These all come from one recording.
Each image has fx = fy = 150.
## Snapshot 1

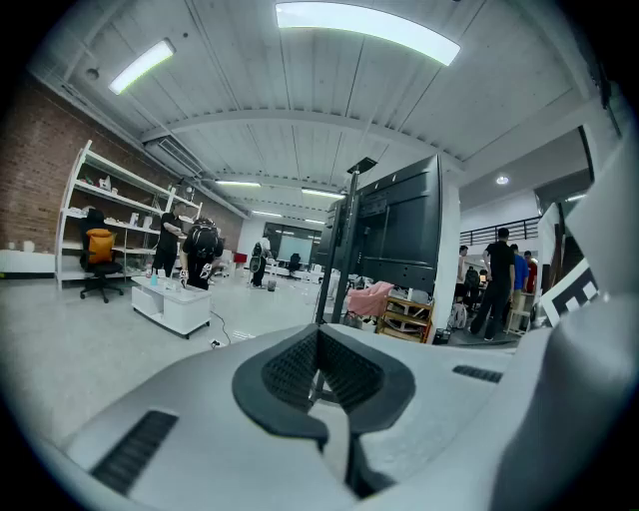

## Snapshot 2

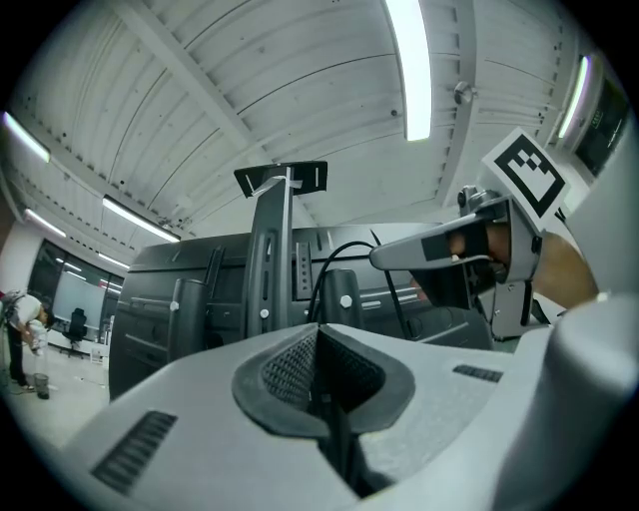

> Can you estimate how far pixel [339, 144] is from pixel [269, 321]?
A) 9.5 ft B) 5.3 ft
B
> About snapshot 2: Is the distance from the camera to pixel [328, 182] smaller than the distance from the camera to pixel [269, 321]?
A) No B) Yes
A
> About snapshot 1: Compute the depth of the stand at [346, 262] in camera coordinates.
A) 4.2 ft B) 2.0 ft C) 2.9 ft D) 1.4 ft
C
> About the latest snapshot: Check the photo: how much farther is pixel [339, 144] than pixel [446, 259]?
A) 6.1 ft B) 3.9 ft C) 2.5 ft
B
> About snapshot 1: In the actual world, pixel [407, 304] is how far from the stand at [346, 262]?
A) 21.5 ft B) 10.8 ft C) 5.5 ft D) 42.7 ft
C
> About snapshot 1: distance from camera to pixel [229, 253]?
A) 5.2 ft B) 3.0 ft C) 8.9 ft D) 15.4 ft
D
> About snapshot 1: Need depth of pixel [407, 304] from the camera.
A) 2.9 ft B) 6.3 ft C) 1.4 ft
B
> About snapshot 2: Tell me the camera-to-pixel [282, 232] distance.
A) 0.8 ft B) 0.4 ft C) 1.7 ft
A
